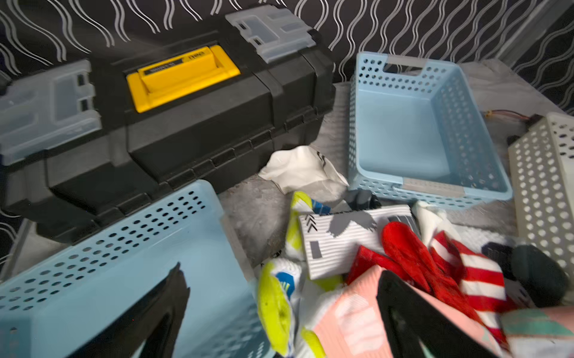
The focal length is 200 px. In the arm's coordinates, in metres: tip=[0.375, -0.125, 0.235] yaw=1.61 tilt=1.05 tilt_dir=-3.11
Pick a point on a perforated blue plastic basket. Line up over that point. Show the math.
Perforated blue plastic basket: at (64, 299)
Where the gripper would land: (280, 297)
Error right in the picture ≈ -0.299 m
Error up in the picture ≈ 0.002 m
Picture right, in the arm's axes = (cos(yaw), sin(yaw)) = (cos(1.61), sin(1.61)) = (-0.039, 0.999)
Picture up, in the arm's axes = (-sin(yaw), cos(yaw)) = (-0.999, -0.039)
Move = error right * picture right + error up * picture up = -0.299 * (-0.039, 0.999) + 0.002 * (-0.999, -0.039) = (0.010, -0.299) m
Goal = tip + move = (0.375, -0.125) + (0.010, -0.299) = (0.385, -0.424) m
Distance to move = sqrt(0.010^2 + (-0.299)^2) = 0.299 m
Lined up to begin with (within 0.02 m)? 0.299 >= 0.02, so no
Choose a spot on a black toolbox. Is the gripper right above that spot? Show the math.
Black toolbox: at (212, 136)
Where the gripper would land: (280, 297)
Error right in the picture ≈ -0.084 m
Error up in the picture ≈ 0.156 m
Picture right, in the arm's axes = (cos(yaw), sin(yaw)) = (cos(1.61), sin(1.61)) = (-0.039, 0.999)
Picture up, in the arm's axes = (-sin(yaw), cos(yaw)) = (-0.999, -0.039)
Move = error right * picture right + error up * picture up = -0.084 * (-0.039, 0.999) + 0.156 * (-0.999, -0.039) = (-0.153, -0.090) m
Goal = tip + move = (0.375, -0.125) + (-0.153, -0.090) = (0.222, -0.215) m
Distance to move = sqrt((-0.153)^2 + (-0.090)^2) = 0.178 m
Lined up (within 0.02 m)? 0.178 >= 0.02, so no
